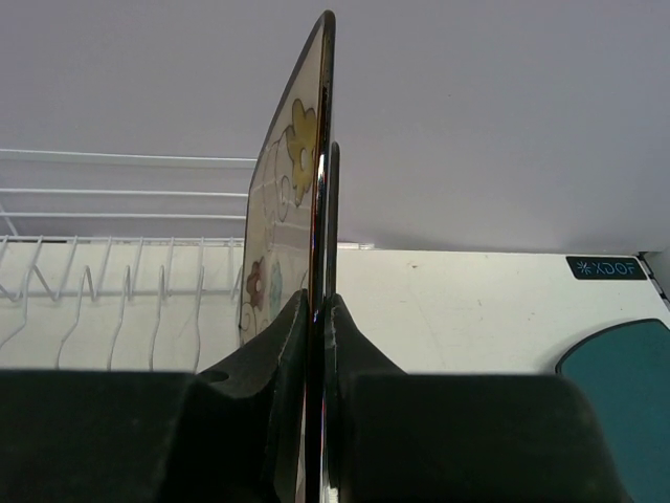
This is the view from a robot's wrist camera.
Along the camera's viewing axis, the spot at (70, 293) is 15in out.
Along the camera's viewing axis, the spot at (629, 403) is 16in out.
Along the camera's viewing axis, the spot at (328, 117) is 5in out.
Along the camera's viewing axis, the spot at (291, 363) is 3in out.
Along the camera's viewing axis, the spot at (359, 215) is 17in out.
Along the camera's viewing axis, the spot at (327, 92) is 5in out.
